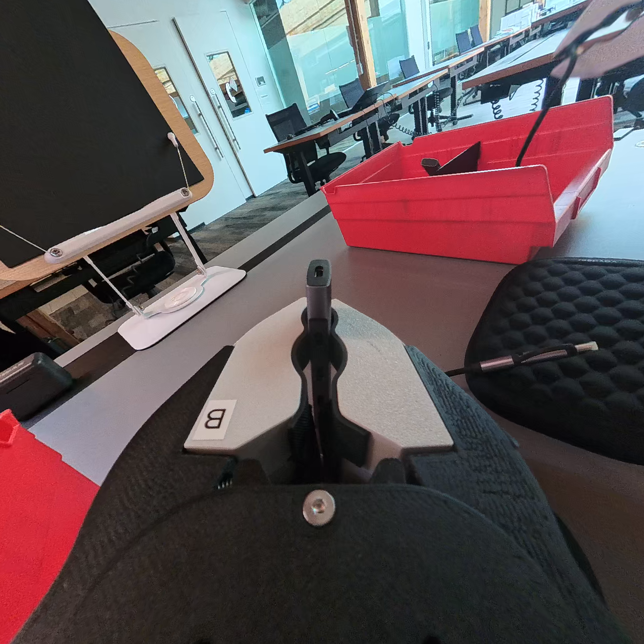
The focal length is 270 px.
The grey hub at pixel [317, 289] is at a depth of 9.3 centimeters.
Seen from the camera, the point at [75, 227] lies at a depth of 36.3 centimeters.
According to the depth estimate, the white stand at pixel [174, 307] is 48.9 centimeters from the camera.
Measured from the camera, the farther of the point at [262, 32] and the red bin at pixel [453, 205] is the point at [262, 32].
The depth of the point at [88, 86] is 36.7 centimeters.
